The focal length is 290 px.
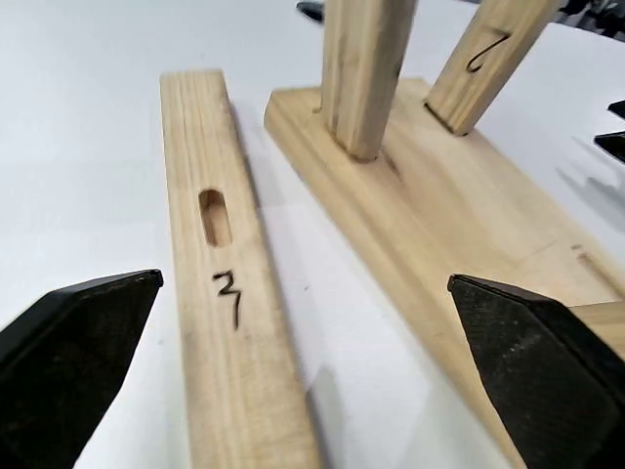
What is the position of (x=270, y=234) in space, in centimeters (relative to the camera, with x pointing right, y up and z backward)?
(-2.2, 1.1, -15.5)

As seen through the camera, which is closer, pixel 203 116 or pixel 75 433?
pixel 75 433

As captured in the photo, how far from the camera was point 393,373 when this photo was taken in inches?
5.18

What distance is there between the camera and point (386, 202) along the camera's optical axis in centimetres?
15.4

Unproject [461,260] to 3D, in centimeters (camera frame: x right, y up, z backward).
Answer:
(7.4, -0.2, -14.7)

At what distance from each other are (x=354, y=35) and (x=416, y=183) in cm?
8.0

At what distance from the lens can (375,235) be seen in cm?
14.8

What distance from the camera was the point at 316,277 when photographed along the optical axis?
147mm

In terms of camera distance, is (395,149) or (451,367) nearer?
(451,367)

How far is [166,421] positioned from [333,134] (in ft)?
0.51

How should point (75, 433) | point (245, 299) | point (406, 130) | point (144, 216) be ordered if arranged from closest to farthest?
point (75, 433), point (245, 299), point (144, 216), point (406, 130)

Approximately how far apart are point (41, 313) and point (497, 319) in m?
0.10

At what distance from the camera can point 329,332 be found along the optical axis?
0.13 meters

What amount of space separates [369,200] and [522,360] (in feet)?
0.33

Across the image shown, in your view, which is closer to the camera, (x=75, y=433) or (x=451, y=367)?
(x=75, y=433)

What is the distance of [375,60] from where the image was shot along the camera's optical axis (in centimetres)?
11.8

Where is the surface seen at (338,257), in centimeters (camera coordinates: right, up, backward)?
(1.4, -0.1, -15.7)

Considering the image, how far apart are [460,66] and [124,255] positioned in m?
0.22

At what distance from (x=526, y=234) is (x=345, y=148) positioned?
11.3cm

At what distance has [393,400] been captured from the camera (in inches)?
4.96

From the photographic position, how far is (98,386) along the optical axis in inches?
2.78

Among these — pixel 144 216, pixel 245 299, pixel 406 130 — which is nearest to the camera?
pixel 245 299

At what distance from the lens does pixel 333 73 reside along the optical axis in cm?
14.1
